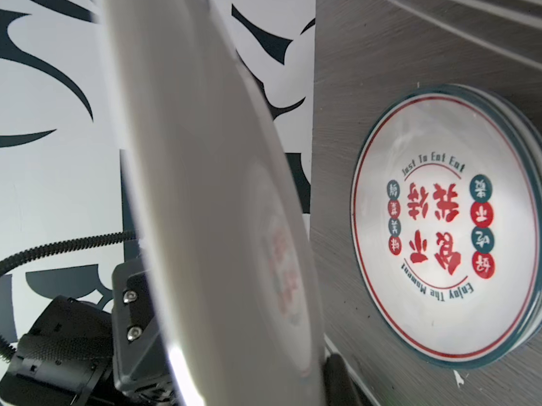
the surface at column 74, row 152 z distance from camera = 50.5 centimetres
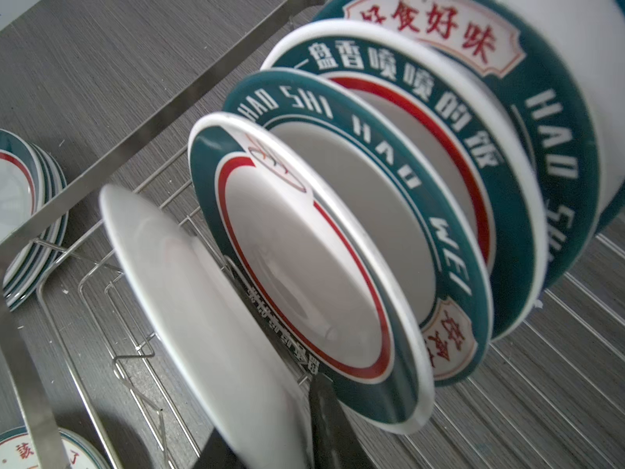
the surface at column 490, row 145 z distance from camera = 7.9 centimetres
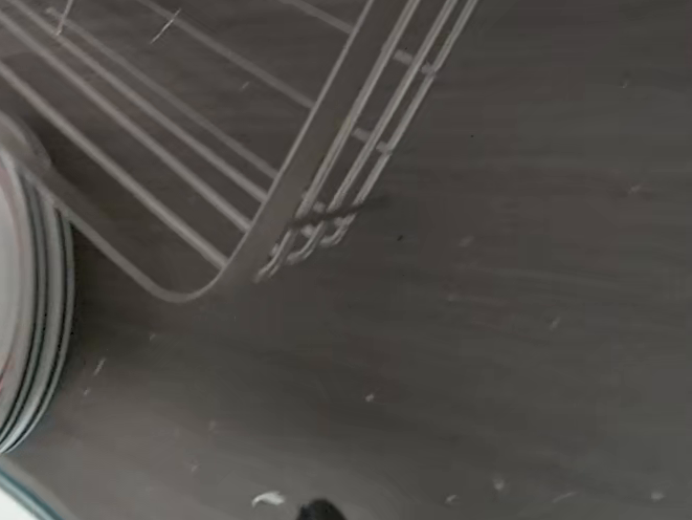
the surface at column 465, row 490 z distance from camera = 28.6 centimetres
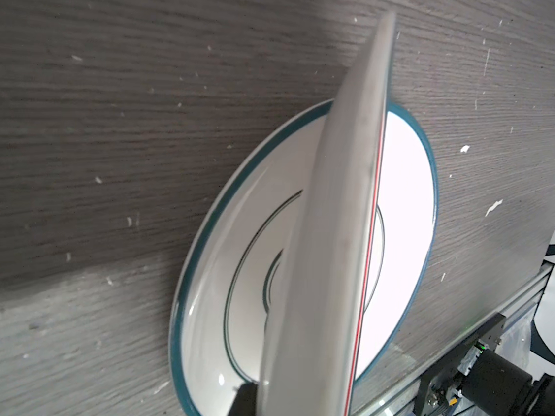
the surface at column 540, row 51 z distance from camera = 28.5 centimetres
